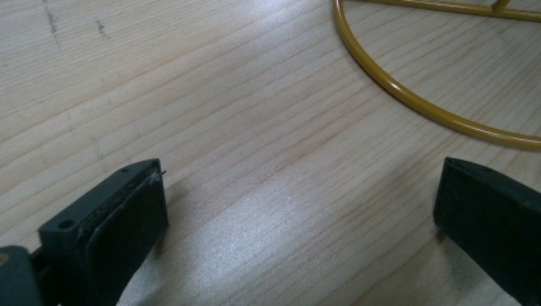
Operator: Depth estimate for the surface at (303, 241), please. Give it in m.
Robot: Approx. 0.105m
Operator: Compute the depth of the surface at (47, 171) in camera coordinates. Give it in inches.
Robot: Approx. 4.6in
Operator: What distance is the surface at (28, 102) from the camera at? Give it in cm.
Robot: Approx. 13.4cm
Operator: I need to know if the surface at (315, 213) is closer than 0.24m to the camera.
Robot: Yes
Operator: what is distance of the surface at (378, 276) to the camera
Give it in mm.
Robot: Approx. 99mm
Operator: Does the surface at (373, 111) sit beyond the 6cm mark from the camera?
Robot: Yes
